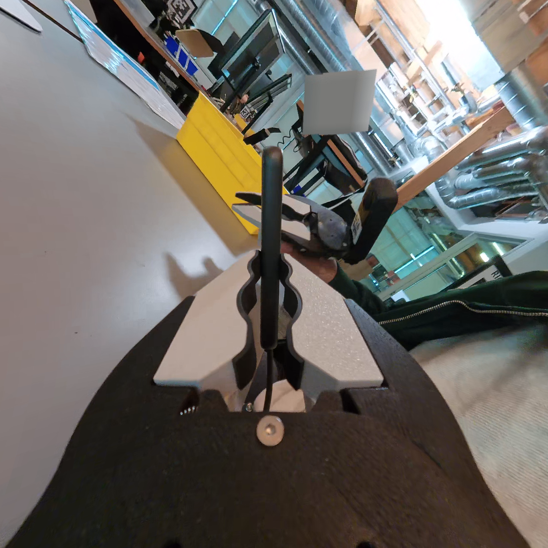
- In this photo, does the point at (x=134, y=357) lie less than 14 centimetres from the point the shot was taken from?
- yes
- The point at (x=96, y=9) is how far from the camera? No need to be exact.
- 175 centimetres
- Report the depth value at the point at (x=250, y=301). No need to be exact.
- 11 centimetres
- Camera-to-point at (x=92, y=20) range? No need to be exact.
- 174 centimetres
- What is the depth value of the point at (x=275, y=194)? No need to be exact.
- 12 centimetres
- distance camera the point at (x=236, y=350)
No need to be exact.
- 7 centimetres
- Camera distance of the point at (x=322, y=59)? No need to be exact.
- 465 centimetres
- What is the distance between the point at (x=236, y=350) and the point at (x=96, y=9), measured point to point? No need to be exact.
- 295 centimetres
